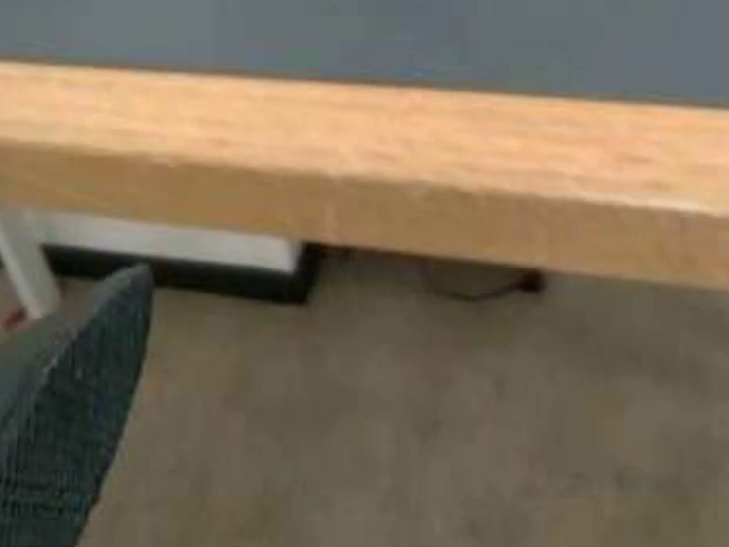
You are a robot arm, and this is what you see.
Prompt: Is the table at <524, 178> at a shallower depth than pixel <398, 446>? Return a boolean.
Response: true

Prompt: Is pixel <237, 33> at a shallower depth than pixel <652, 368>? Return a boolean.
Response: true

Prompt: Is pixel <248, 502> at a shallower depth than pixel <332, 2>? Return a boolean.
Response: false

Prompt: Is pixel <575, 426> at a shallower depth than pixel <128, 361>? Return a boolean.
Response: false

